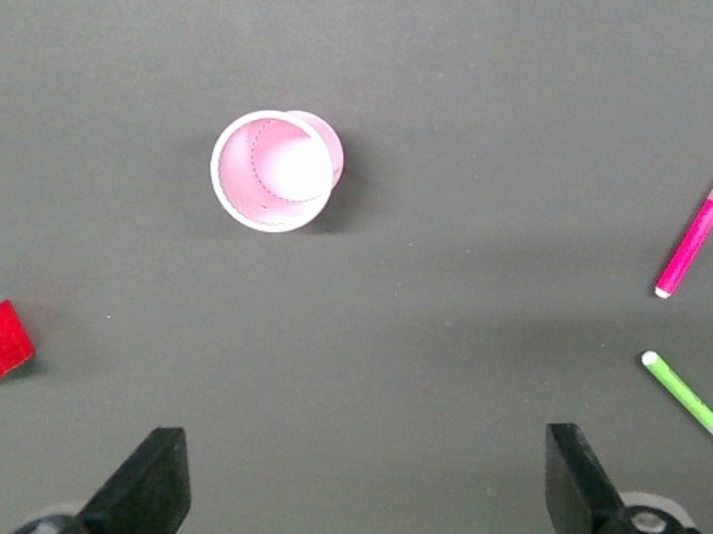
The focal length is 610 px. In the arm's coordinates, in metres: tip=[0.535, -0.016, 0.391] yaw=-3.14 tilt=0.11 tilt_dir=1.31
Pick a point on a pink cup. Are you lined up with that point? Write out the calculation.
Pink cup: pixel (275, 171)
Spot straight below the gripper: (409, 216)
Gap right in the picture: about -0.118 m
Gap up in the picture: about 0.043 m
Picture right, in the arm's axes = (cos(yaw), sin(yaw)) = (cos(-3.14), sin(-3.14)) = (-1.000, -0.002)
Picture up, in the arm's axes = (-sin(yaw), cos(yaw)) = (0.002, -1.000)
Move = gap right * picture right + gap up * picture up = -0.118 * (-1.000, -0.002) + 0.043 * (0.002, -1.000) = (0.118, -0.043) m
Goal = tip + move = (0.535, -0.016) + (0.118, -0.043) = (0.653, -0.059) m
Length of the move = sqrt(0.118^2 + (-0.043)^2) = 0.126 m
Lined up (within 0.02 m)? 0.126 >= 0.02, so no
